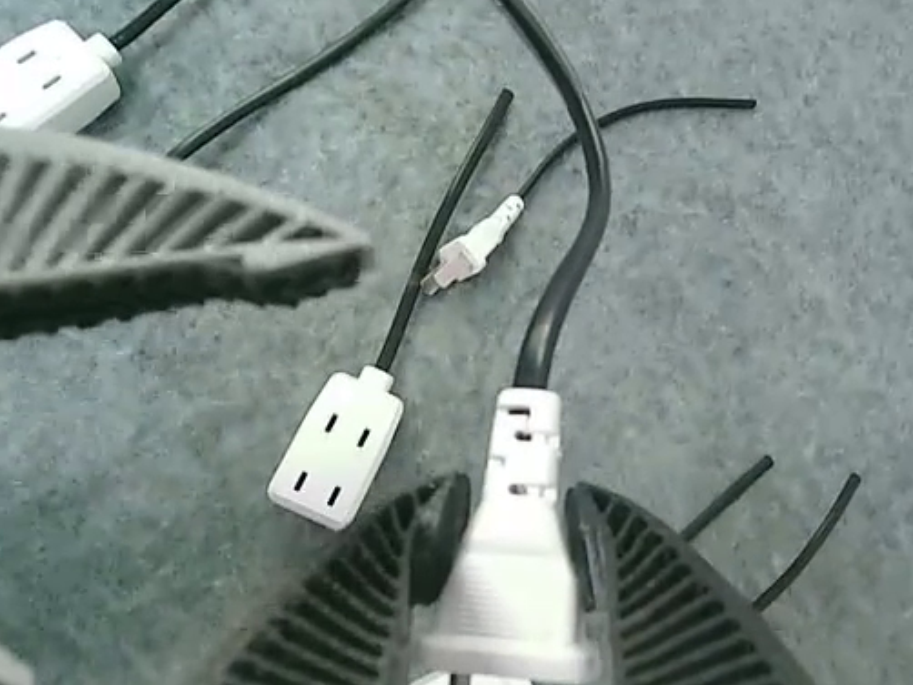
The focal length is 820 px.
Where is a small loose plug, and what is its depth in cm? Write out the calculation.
Pixel: (471, 248)
Opposite edges: (422, 288), (517, 217)
Apparent span = sqrt((517 - 422)**2 + (288 - 217)**2) = 119 px
Real span ~ 4.6 cm
Distance from the camera = focal length * real span / apparent span = 820 * 4.6 / 119 = 31.7 cm
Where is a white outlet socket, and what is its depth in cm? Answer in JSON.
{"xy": [337, 447], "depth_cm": 28.0}
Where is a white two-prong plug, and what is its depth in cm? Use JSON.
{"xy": [511, 569], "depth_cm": 10.9}
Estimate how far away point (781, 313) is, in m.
0.342
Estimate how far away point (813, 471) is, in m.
0.327
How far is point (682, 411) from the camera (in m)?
0.321
